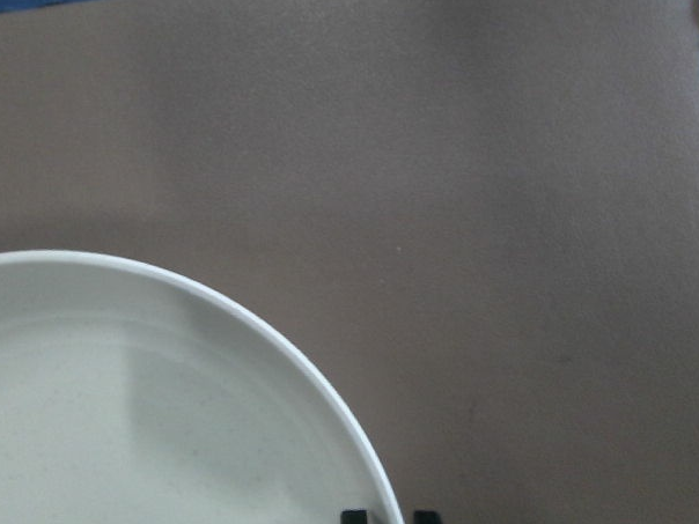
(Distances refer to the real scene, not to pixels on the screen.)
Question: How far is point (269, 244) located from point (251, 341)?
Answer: Approx. 3.1 cm

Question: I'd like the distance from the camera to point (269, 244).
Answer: Approx. 17.1 cm

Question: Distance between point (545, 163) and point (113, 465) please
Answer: Approx. 16.5 cm

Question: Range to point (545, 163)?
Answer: Approx. 17.0 cm

